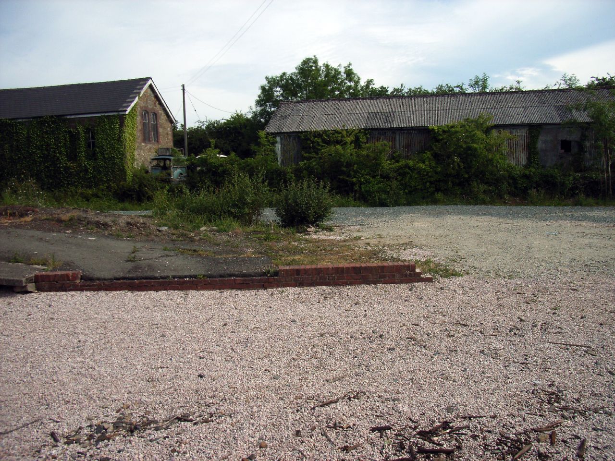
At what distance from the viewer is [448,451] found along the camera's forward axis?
9.73ft

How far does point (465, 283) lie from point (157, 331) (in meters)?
4.20

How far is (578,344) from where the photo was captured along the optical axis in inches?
179

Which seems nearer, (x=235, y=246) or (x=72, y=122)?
(x=235, y=246)

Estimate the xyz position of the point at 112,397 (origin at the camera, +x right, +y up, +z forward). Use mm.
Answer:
(-1480, -1265, 3588)

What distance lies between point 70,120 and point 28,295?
22360 mm

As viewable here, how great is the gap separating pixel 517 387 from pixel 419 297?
2408 millimetres

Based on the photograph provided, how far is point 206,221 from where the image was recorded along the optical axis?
11766 mm

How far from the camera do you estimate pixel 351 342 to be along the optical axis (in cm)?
464

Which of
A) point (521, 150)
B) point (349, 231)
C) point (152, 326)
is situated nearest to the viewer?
point (152, 326)

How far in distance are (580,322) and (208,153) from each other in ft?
62.4

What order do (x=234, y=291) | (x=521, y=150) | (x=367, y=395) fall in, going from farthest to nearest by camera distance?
(x=521, y=150) > (x=234, y=291) > (x=367, y=395)

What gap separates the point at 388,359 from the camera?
425 cm

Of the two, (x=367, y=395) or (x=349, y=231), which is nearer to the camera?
(x=367, y=395)

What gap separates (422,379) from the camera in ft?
12.7

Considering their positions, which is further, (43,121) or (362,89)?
(362,89)

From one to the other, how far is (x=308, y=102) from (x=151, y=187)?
9.92 m

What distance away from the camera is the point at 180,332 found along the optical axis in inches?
194

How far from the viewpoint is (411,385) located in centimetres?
376

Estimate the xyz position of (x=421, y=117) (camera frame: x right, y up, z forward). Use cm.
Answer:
(563, 556, 2338)

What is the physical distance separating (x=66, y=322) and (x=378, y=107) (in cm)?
2213

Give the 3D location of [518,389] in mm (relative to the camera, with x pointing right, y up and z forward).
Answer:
(1639, -1239, 3684)

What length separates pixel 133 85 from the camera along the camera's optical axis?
27.2 meters
